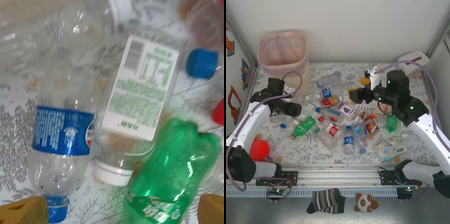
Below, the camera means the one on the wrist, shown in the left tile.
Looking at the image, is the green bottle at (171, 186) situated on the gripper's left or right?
right

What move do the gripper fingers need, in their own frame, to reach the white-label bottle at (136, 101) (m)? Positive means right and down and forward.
(0.01, -0.01, 0.13)

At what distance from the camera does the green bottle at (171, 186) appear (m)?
0.19

